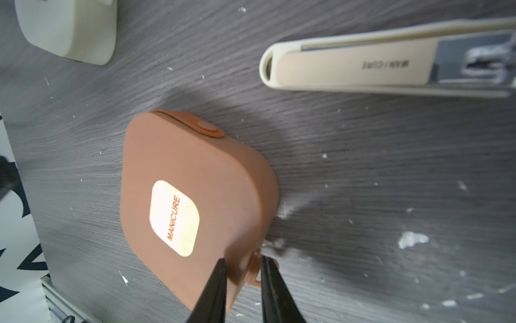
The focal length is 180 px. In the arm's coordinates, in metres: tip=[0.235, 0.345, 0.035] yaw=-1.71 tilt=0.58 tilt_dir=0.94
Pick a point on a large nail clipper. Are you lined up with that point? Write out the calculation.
Large nail clipper: pixel (377, 64)
Going straight down, the gripper lands at: (271, 241)
Offset right in the image ≈ 0.044 m
Offset up in the image ≈ 0.088 m
Image right, in the arm's axes = (cos(yaw), sin(yaw)) = (cos(-1.71), sin(-1.71)) = (-0.139, -0.990)
Image up, in the arm's axes = (-sin(yaw), cos(yaw)) = (0.990, -0.139)
Move = offset right · image right + offset up · image up = 0.044 · (-0.139, -0.990) + 0.088 · (0.990, -0.139) = (0.081, -0.056) m
New position = tip + move = (0.235, 0.345) + (0.081, -0.056) = (0.316, 0.289) m
Distance to move = √(0.081² + (-0.056)²) = 0.098 m
Lined up (within 0.02 m)? 0.098 ≥ 0.02, so no
